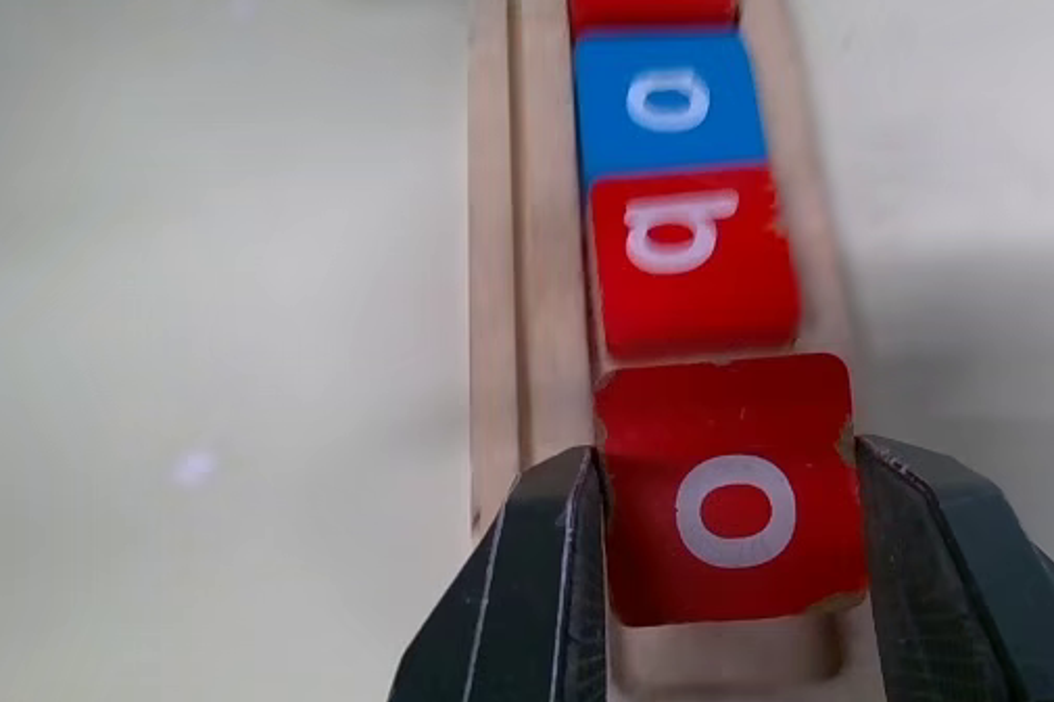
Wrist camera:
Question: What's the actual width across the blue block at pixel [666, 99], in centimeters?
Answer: About 3.2 centimeters.

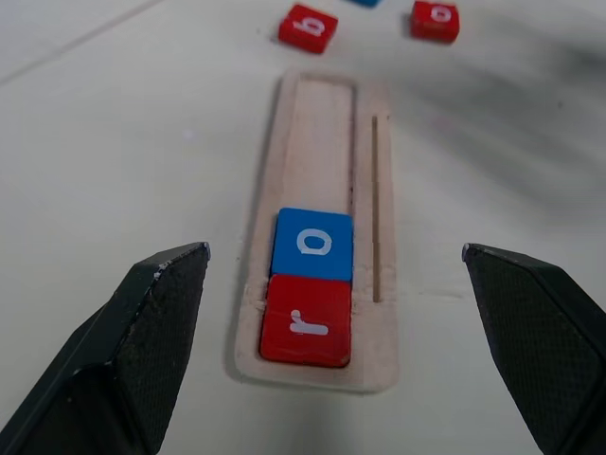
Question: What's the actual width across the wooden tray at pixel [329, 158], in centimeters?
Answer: About 5.9 centimeters.

